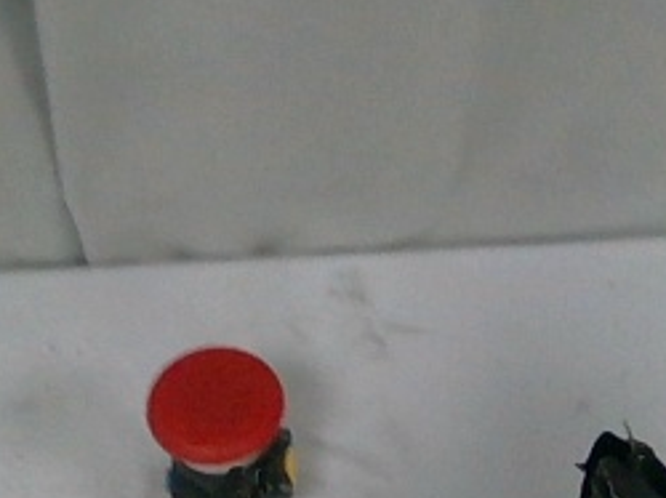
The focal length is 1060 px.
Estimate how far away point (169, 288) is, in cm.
42.6
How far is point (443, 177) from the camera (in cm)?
39.0
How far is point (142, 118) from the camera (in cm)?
34.9
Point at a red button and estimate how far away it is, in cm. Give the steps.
Location: (217, 406)
Opposite edges: (147, 410), (283, 410)
Span in pixels = 283 - 147 = 136 px
True span ≈ 3.8 cm
Distance from the camera = focal length * true span / span in pixels = 1060 * 3.8 / 136 = 29.6 cm
